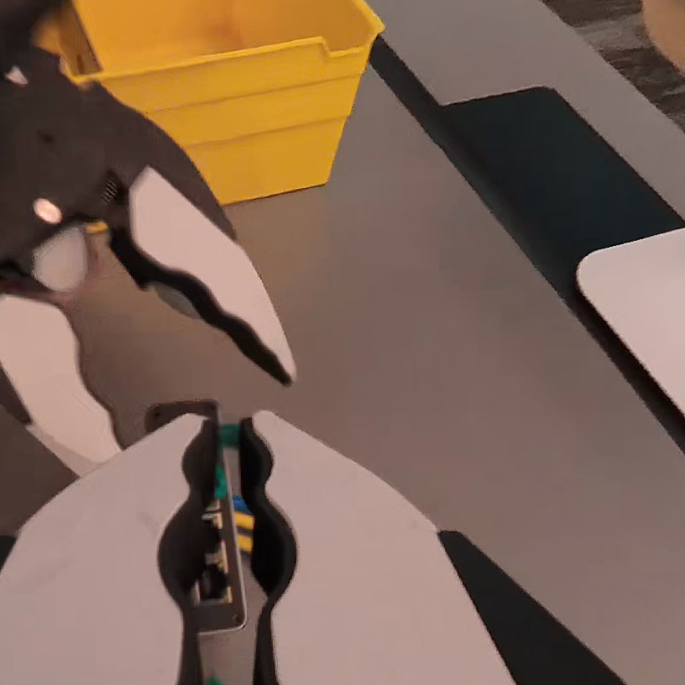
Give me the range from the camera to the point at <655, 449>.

374 mm

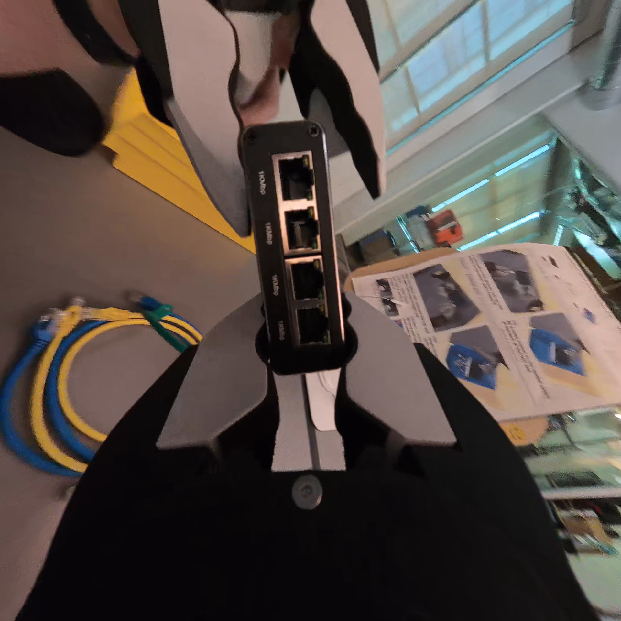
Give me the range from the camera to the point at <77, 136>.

302 mm

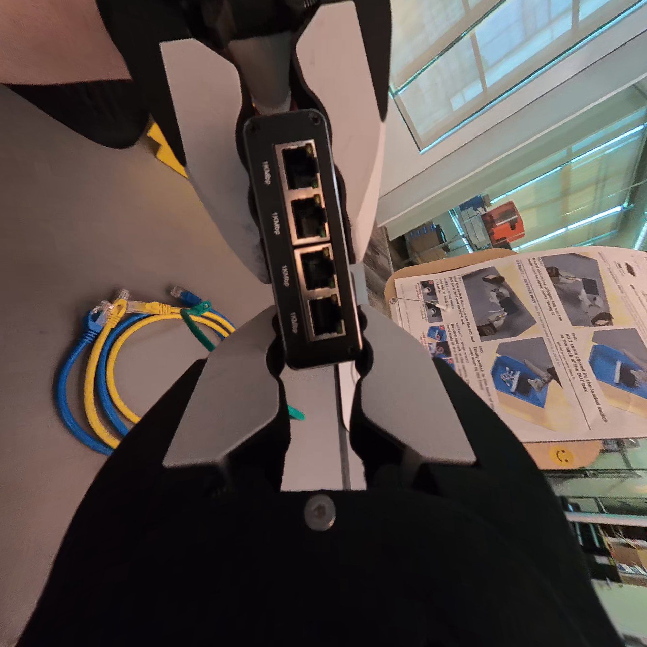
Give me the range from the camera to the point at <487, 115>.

2750 mm

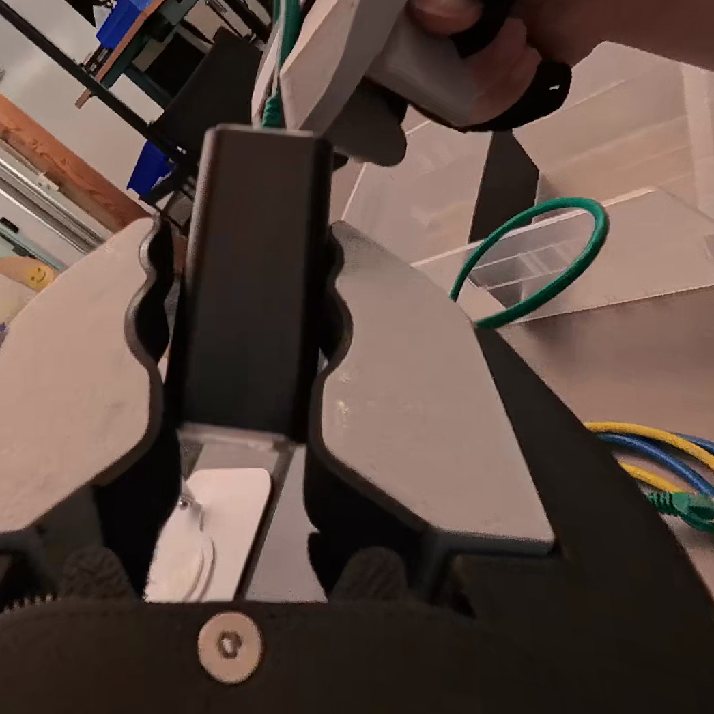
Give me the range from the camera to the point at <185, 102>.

1017 mm

